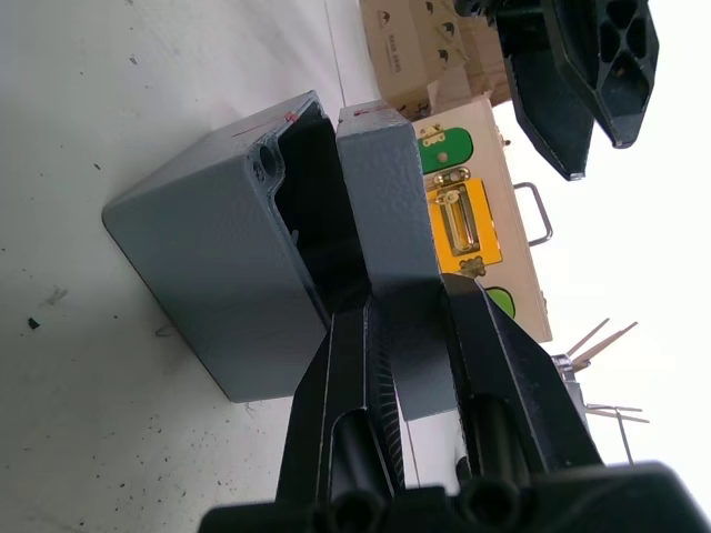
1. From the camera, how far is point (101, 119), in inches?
4.2 inches
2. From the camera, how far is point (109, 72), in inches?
4.5 inches
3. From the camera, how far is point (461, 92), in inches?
23.0 inches
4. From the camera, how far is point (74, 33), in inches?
4.2 inches
